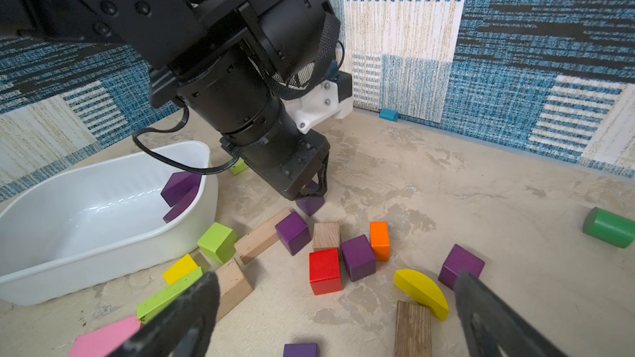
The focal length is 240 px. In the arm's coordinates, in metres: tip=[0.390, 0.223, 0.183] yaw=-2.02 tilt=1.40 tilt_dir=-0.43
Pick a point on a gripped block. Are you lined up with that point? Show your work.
Gripped block: pixel (310, 205)
Where the gripper would land, going straight down: below the picture
Error right in the picture ≈ -0.054 m
Error up in the picture ≈ 0.176 m
Picture right, in the arm's axes = (cos(yaw), sin(yaw)) = (cos(-2.02), sin(-2.02)) = (-0.434, -0.901)
Picture up, in the arm's axes = (-sin(yaw), cos(yaw)) = (0.901, -0.434)
Move = error right × picture right + error up × picture up = -0.054 × (-0.434, -0.901) + 0.176 × (0.901, -0.434) = (0.182, -0.028) m
Goal = tip + move = (0.390, 0.223) + (0.182, -0.028) = (0.572, 0.195) m
Length of the move = √(0.182² + (-0.028)²) = 0.184 m
Lined up (within 0.02 m)? 0.184 ≥ 0.02, so no
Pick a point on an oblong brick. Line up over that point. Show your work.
Oblong brick: pixel (179, 186)
Where the gripper would land, going straight down: below the picture
Error right in the picture ≈ -0.250 m
Error up in the picture ≈ 0.209 m
Picture right, in the arm's axes = (cos(yaw), sin(yaw)) = (cos(-2.02), sin(-2.02)) = (-0.434, -0.901)
Picture up, in the arm's axes = (-sin(yaw), cos(yaw)) = (0.901, -0.434)
Move = error right × picture right + error up × picture up = -0.250 × (-0.434, -0.901) + 0.209 × (0.901, -0.434) = (0.297, 0.135) m
Goal = tip + move = (0.390, 0.223) + (0.297, 0.135) = (0.687, 0.358) m
Length of the move = √(0.297² + 0.135²) = 0.326 m
Lined up already (within 0.02 m)? 0.326 ≥ 0.02, so no
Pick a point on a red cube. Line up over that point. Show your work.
Red cube: pixel (324, 270)
Where the gripper would land, going straight down: below the picture
Error right in the picture ≈ -0.028 m
Error up in the picture ≈ 0.083 m
Picture right, in the arm's axes = (cos(yaw), sin(yaw)) = (cos(-2.02), sin(-2.02)) = (-0.434, -0.901)
Picture up, in the arm's axes = (-sin(yaw), cos(yaw)) = (0.901, -0.434)
Move = error right × picture right + error up × picture up = -0.028 × (-0.434, -0.901) + 0.083 × (0.901, -0.434) = (0.087, -0.011) m
Goal = tip + move = (0.390, 0.223) + (0.087, -0.011) = (0.477, 0.212) m
Length of the move = √(0.087² + (-0.011)²) = 0.088 m
Lined up already (within 0.02 m)? 0.088 ≥ 0.02, so no
